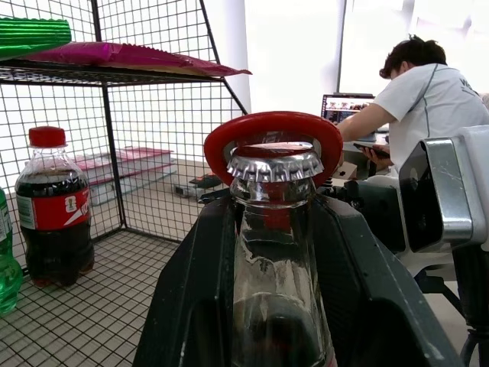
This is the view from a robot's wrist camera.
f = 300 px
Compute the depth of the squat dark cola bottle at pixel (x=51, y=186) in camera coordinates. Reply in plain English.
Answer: From the viewpoint of this photo, the squat dark cola bottle at pixel (x=51, y=186) is 27.1 cm away.
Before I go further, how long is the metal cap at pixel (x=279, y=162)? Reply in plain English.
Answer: A ruler laid along the metal cap at pixel (x=279, y=162) would read about 2.7 cm.
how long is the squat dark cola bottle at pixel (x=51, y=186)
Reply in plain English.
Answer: The real-world length of the squat dark cola bottle at pixel (x=51, y=186) comes to approximately 15.5 cm.
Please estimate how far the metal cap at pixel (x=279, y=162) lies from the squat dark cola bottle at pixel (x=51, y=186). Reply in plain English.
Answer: distance from the metal cap at pixel (x=279, y=162) to the squat dark cola bottle at pixel (x=51, y=186) is roughly 26.6 cm
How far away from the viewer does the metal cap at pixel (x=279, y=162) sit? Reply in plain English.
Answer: Looking through the camera, the metal cap at pixel (x=279, y=162) is about 8.0 cm away.
